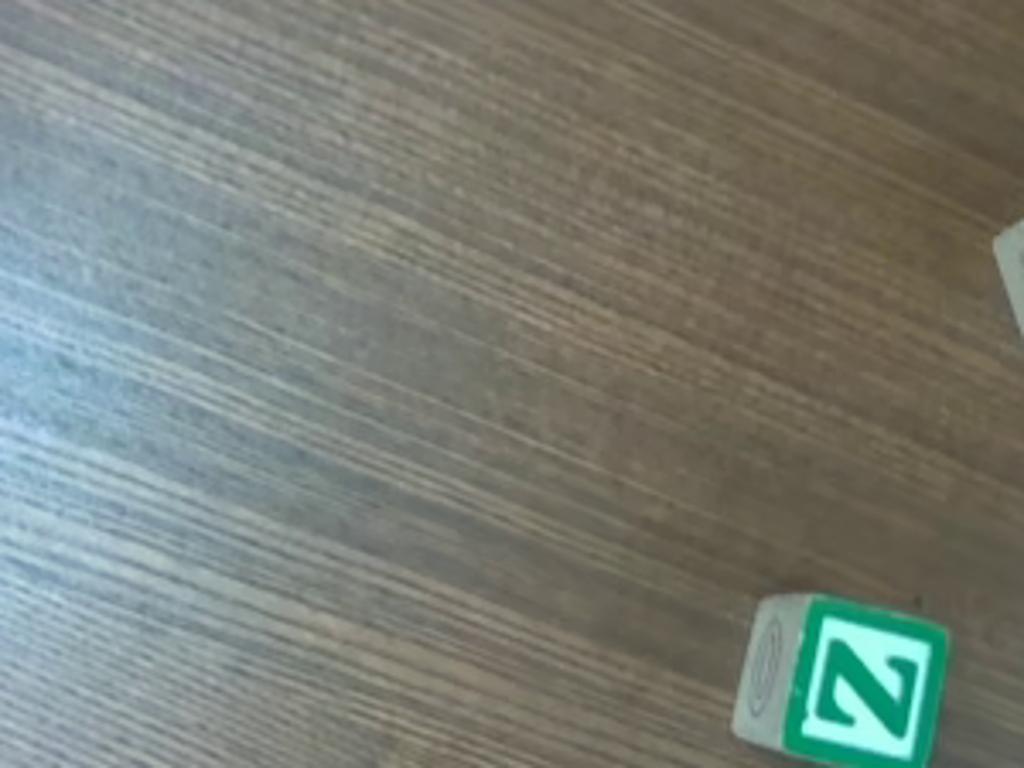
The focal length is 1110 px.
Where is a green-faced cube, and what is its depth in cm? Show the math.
Location: (841, 684)
Endpoints: (749, 661), (938, 706)
Span in the image = sqrt((938 - 749)^2 + (706 - 661)^2) = 194 px
Real span ≈ 3.8 cm
Depth = focal length * real span / span in the image = 1110 * 3.8 / 194 = 21.7 cm
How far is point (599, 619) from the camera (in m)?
0.234
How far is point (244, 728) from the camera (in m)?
0.217
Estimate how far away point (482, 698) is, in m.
0.226
